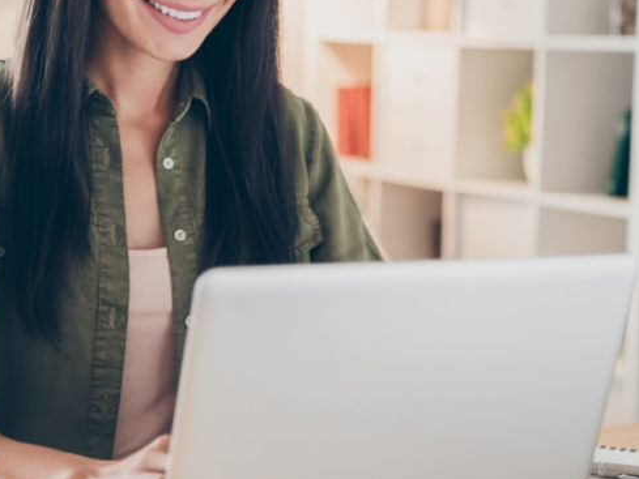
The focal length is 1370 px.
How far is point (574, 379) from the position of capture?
0.98m

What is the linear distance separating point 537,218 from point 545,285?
2.42m

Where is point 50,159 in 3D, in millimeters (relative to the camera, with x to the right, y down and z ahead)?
(-267, -79, 1349)

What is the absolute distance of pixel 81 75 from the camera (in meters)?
1.39

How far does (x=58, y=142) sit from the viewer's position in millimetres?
1357

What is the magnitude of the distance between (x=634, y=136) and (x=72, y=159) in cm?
188

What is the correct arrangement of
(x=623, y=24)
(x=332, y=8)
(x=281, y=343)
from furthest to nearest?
(x=332, y=8)
(x=623, y=24)
(x=281, y=343)

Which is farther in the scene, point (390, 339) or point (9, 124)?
point (9, 124)

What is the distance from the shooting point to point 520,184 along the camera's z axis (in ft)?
11.5

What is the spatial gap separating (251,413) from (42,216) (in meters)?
0.55

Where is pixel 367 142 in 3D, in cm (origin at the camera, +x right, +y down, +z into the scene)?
(14, -28, 405)

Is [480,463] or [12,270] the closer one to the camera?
[480,463]

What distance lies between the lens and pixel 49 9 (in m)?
1.39

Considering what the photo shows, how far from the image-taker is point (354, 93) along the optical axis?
404cm

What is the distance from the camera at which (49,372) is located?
1377mm

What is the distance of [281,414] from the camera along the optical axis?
0.87 meters

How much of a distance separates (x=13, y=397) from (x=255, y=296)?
636 mm

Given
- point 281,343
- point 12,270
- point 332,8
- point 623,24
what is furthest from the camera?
point 332,8

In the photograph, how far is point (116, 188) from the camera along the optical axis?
1417 millimetres

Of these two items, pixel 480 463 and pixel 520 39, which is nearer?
pixel 480 463

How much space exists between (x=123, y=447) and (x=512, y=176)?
2420 millimetres

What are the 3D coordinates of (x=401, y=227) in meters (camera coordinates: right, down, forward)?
(0.24, -0.03, 3.97)

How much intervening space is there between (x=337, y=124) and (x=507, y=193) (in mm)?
857
